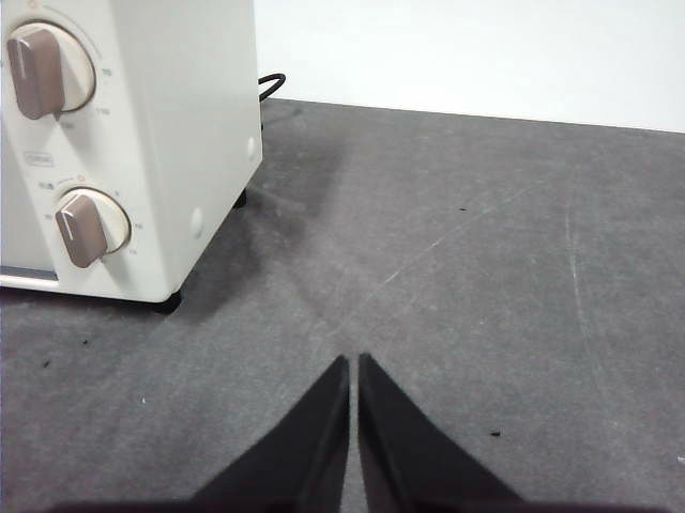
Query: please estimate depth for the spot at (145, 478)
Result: Around 21.3 centimetres.
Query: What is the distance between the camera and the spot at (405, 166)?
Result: That's 51.2 centimetres.
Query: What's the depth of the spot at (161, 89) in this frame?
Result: Its depth is about 22.8 centimetres.
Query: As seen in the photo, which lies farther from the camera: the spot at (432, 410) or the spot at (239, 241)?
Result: The spot at (239, 241) is farther.
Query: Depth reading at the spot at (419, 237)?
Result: The spot at (419, 237) sits about 39.2 centimetres away.
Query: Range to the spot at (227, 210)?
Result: I'd say 34.4 centimetres.
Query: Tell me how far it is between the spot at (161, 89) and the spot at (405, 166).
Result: roughly 32.0 centimetres
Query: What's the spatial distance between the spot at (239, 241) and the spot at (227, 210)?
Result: The distance is about 3.6 centimetres.
